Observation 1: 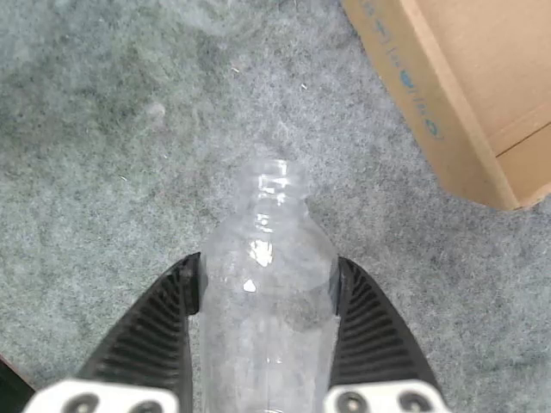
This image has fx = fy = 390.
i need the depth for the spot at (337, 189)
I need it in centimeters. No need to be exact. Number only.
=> 20
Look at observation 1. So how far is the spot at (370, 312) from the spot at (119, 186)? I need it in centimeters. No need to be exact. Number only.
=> 14
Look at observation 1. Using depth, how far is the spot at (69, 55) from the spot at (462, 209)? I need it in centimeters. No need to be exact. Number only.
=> 21
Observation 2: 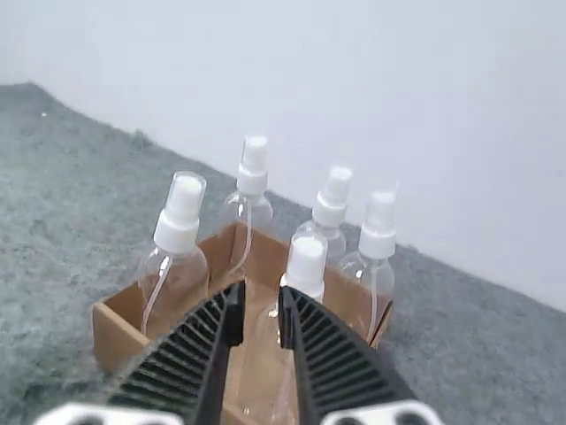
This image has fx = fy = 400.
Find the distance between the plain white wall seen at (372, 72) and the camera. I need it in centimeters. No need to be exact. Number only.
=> 44
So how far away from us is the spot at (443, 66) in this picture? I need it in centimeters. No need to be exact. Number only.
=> 41
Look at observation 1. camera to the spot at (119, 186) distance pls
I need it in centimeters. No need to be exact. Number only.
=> 19
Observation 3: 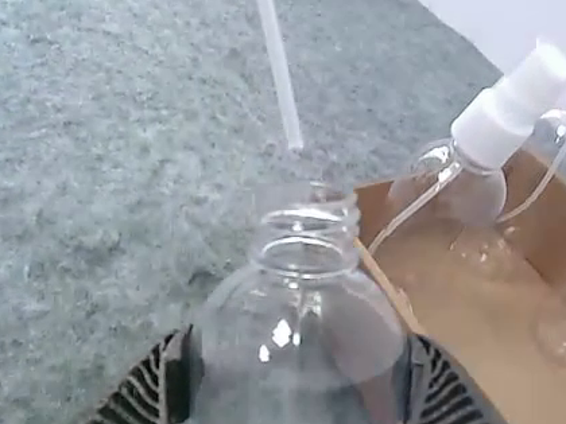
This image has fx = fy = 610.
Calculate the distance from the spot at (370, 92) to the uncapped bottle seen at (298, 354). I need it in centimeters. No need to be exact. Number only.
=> 34
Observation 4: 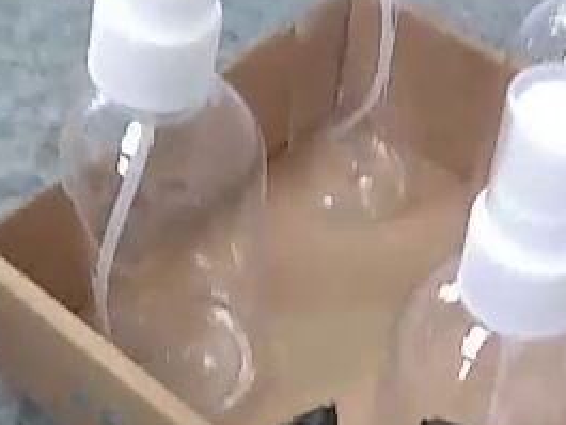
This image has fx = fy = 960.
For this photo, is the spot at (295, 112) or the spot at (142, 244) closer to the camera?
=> spot at (142, 244)
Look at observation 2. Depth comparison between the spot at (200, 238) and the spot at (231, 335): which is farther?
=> spot at (200, 238)
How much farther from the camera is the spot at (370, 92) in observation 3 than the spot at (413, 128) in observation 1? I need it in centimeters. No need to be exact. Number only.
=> 25
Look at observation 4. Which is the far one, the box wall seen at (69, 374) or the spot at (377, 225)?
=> spot at (377, 225)
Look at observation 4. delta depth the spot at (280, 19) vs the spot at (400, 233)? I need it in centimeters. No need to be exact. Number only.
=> 7
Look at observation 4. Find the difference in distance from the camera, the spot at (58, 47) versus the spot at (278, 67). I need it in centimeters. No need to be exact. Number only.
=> 6
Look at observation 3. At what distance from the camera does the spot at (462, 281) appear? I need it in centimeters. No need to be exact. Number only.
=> 32
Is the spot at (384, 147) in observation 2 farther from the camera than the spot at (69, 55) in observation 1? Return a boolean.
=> True
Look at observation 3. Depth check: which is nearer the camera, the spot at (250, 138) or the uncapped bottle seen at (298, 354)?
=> uncapped bottle seen at (298, 354)
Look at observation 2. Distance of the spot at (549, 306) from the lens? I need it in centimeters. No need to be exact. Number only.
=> 46
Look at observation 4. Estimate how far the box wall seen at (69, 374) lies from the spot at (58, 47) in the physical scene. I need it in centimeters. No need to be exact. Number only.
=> 17
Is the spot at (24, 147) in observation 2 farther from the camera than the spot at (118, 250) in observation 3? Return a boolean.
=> True
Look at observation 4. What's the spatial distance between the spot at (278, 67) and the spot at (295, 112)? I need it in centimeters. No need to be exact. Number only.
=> 2
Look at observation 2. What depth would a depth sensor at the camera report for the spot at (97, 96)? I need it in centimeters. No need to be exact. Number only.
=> 61
